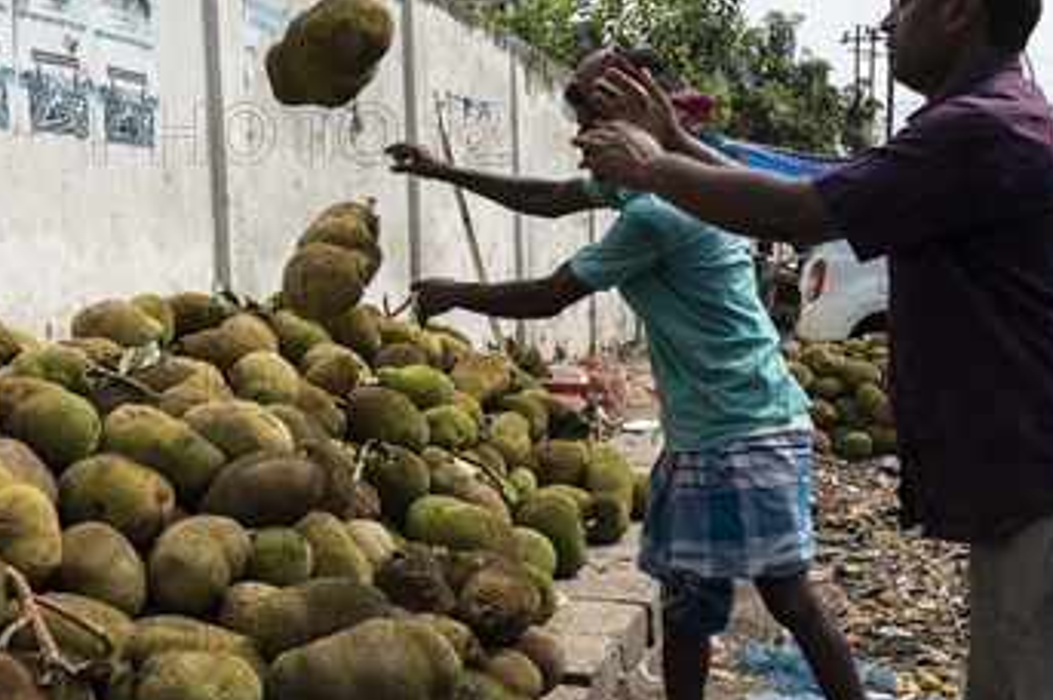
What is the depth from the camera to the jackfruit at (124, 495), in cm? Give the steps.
Opposite edges: (59, 478), (174, 516)
True size parallel to the image plane ≈ 29.0 cm
Size in pixels = √((174 - 59)² + (516 - 478)²) = 121 px
Focal length ≈ 1500 px
Distance from the camera = focal length · true size / size in pixels = 1500 · 29.0 / 121 = 359.5 cm
